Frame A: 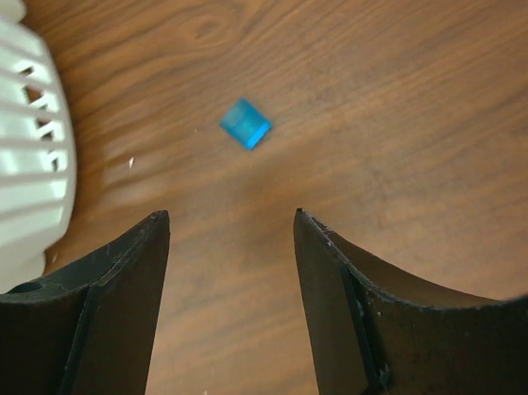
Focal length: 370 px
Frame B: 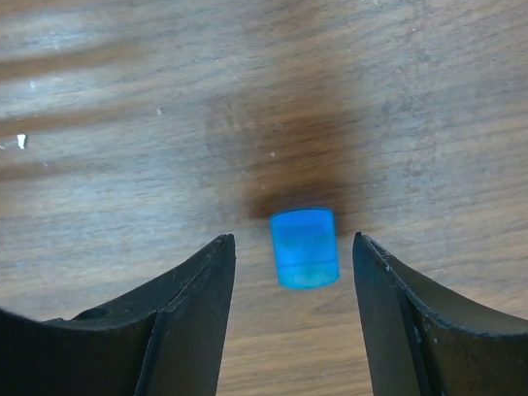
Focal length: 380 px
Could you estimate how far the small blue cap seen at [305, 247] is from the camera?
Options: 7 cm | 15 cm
15 cm
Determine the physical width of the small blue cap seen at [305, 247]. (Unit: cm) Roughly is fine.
3 cm
